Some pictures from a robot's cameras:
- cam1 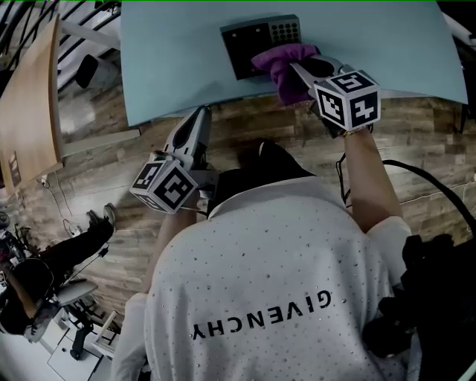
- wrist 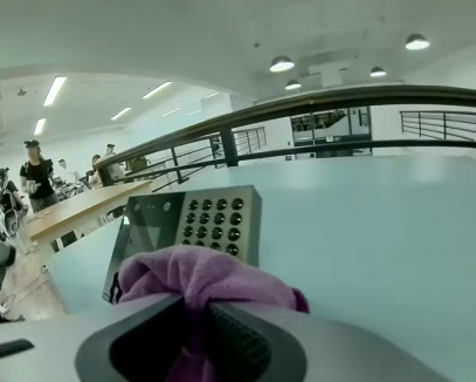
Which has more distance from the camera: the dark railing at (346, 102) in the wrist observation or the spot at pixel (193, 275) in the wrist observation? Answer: the dark railing at (346, 102) in the wrist observation
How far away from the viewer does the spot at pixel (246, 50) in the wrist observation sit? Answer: 383.6 centimeters
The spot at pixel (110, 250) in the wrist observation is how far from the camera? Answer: 28.3 centimeters
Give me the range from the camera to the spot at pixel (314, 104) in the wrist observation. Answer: 72.9 centimeters
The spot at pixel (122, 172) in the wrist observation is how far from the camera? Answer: 176.7 centimeters
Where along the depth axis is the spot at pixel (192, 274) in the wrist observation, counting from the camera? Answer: 9.6 centimeters
